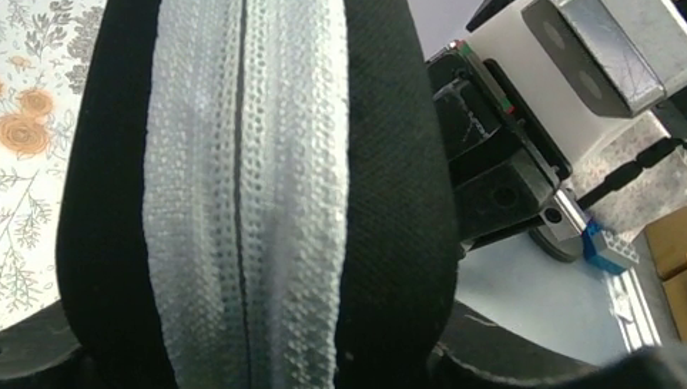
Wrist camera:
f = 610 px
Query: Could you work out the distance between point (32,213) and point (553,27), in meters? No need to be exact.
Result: About 0.41 meters.
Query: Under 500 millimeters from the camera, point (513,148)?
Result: Yes.
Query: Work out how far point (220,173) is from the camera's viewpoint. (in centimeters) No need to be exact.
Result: About 7 centimeters.
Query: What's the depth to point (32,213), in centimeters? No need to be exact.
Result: About 45 centimeters.
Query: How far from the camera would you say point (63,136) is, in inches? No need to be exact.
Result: About 20 inches.
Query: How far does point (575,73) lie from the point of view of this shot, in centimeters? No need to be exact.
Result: About 19 centimeters.
